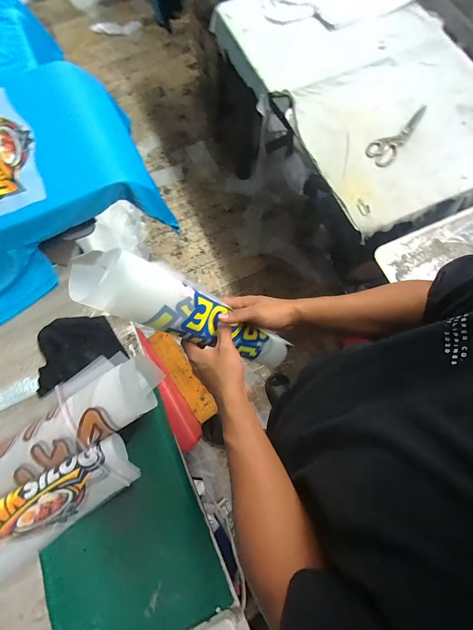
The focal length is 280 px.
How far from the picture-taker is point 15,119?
2.104ft

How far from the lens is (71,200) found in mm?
610

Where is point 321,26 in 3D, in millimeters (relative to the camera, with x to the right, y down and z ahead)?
(244, -831, 815)

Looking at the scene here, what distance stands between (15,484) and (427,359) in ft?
2.232

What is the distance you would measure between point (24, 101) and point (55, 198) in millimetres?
278

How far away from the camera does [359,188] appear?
0.706 metres

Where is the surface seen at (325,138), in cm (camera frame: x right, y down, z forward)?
(23.9, -47.8, 76.4)

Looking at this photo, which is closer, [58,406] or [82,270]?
[82,270]

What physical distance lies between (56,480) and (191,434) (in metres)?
0.351

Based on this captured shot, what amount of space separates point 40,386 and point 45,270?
0.898ft

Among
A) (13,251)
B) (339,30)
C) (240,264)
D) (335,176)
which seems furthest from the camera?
(240,264)

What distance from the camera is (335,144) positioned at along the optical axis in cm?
75.0

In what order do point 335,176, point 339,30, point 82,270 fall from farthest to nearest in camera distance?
point 339,30 > point 335,176 > point 82,270

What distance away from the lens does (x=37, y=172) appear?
602 mm

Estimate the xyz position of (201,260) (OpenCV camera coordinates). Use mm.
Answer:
(-196, -302, 1577)

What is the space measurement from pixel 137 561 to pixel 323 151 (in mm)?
1006

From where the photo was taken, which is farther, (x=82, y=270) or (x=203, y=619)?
(x=203, y=619)

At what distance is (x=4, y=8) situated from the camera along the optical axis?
916mm

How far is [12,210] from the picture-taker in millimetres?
587

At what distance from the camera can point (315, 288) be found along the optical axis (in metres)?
1.539

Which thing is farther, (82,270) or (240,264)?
(240,264)

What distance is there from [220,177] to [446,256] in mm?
1475

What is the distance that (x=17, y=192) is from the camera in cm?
59.3
